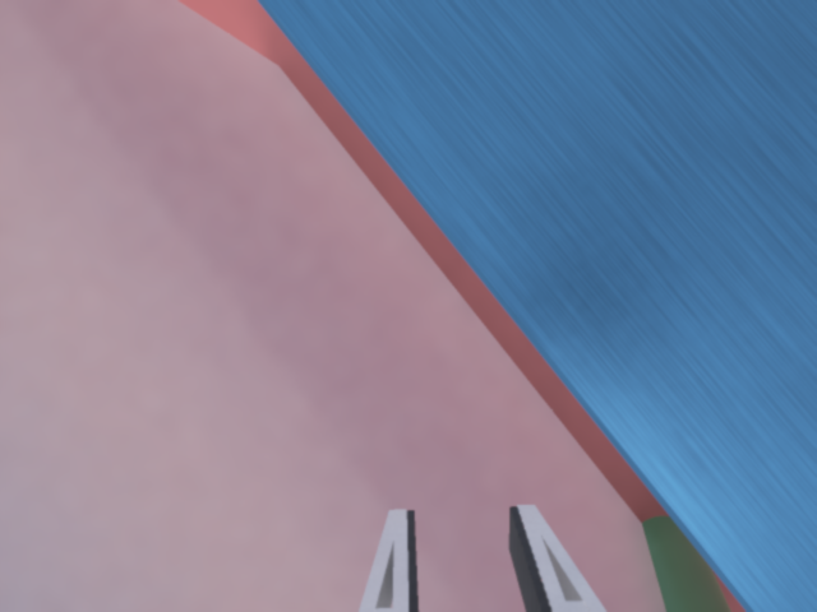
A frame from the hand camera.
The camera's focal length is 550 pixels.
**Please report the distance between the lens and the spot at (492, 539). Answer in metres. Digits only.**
0.389

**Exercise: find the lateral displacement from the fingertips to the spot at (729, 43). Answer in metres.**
right 0.068

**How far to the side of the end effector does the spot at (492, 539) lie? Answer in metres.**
right 0.052

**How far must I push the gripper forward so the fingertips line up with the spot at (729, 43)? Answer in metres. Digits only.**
0.051

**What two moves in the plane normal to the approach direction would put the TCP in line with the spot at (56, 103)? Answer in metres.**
left 0.207, up 0.098

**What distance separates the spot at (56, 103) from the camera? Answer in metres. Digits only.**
0.313

